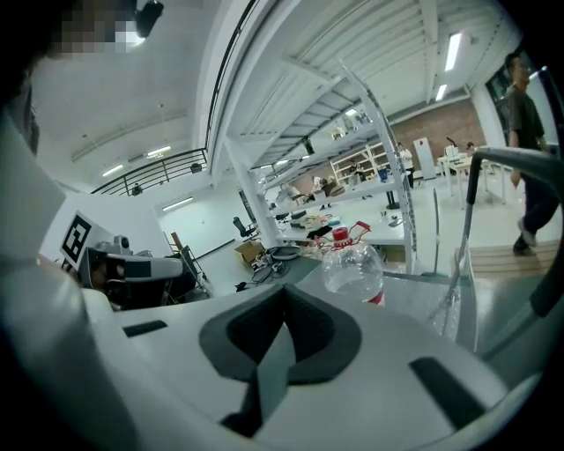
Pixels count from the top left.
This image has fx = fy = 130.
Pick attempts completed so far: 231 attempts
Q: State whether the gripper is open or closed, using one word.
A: Closed
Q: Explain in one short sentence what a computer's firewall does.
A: A firewall monitors network traffic and blocks connections that its rules don't allow.
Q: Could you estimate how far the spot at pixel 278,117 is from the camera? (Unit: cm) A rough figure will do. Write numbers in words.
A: two hundred forty-eight centimetres
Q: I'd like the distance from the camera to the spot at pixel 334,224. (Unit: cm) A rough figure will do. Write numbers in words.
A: one hundred sixty-eight centimetres
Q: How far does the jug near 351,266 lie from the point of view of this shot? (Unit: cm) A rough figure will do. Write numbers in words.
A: thirty-nine centimetres
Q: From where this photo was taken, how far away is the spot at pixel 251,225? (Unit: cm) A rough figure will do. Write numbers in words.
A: six hundred six centimetres
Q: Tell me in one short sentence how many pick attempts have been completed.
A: So far, 231 attempts have been completed.
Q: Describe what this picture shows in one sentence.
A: A wide-angle view from a gripper shows a clear plastic bottle with a red cap in a bright, white workshop-like room with cluttered shelves, tables and a person walking on the right.
